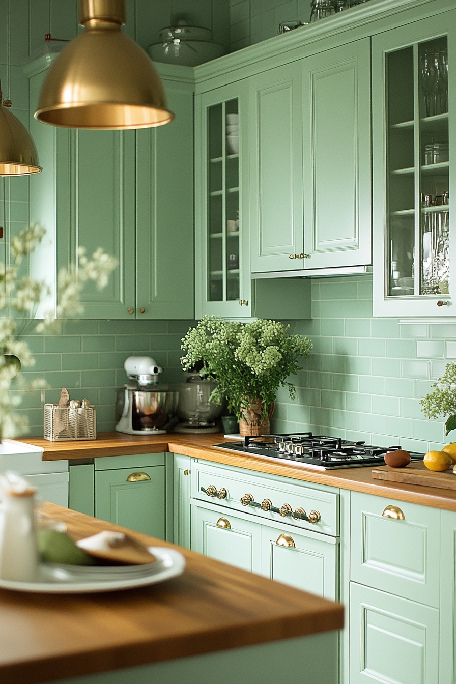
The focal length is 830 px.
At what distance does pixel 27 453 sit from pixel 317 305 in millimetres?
1511

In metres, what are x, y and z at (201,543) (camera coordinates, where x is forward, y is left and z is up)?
(3.71, 0.12, -0.91)

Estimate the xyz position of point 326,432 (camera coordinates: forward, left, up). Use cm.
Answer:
(393, -47, -43)

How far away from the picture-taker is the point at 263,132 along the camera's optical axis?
3807mm

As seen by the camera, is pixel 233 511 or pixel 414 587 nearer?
pixel 414 587

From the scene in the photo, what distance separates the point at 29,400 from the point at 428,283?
2.12 metres

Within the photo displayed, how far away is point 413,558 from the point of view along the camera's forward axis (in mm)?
2643

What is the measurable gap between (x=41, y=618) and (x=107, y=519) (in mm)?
2558

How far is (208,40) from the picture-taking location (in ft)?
14.4

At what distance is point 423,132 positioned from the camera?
3021 millimetres

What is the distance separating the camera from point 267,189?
3.79m

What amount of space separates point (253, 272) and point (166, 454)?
3.13 ft

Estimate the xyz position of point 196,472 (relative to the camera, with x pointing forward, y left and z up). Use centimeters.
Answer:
(374, 14, -59)

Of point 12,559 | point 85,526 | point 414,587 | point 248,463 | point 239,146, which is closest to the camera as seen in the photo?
point 12,559

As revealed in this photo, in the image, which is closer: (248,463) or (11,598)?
(11,598)

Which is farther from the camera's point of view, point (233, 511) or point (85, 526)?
point (233, 511)

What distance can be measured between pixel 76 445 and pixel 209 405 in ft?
2.58

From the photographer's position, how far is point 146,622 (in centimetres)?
124

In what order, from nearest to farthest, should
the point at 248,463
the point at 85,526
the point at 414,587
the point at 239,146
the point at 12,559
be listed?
the point at 12,559 → the point at 85,526 → the point at 414,587 → the point at 248,463 → the point at 239,146

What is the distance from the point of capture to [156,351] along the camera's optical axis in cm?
457

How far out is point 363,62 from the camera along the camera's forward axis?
3271 mm

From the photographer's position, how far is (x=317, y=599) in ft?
4.64

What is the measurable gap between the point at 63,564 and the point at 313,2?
3029 millimetres
